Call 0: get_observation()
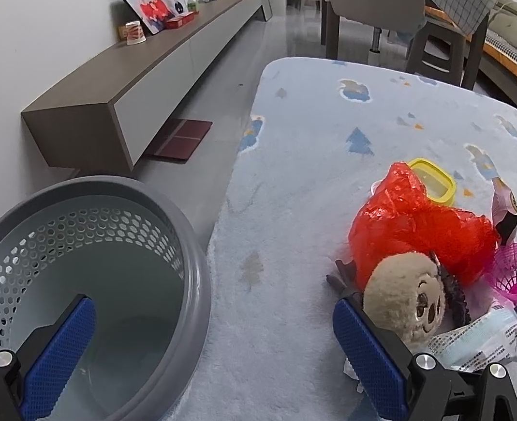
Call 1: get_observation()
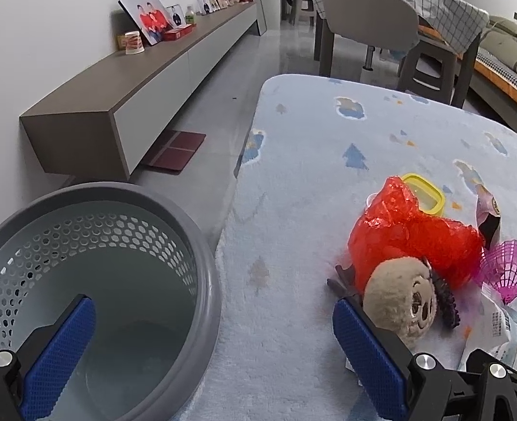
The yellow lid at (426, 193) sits 31.6 centimetres from the camera.
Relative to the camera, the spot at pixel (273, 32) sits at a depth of 292.7 centimetres.
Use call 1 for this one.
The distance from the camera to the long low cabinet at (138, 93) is 67.5 centimetres.
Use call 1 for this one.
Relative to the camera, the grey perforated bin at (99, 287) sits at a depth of 34.7 centimetres.
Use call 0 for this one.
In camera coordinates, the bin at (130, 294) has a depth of 36.7 centimetres.
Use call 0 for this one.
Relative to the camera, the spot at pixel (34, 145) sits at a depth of 65.0 centimetres.
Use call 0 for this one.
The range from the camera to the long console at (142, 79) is 66.9 centimetres.
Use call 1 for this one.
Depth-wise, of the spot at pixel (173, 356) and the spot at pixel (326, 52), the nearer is the spot at pixel (173, 356).
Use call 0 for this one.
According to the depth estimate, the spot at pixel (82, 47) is 75.9 centimetres from the camera.
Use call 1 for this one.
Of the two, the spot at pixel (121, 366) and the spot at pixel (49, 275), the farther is the spot at pixel (121, 366).
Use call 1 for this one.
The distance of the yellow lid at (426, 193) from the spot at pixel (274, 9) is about 347.6 centimetres.
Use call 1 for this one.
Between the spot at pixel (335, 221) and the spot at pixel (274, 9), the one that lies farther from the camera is the spot at pixel (274, 9).
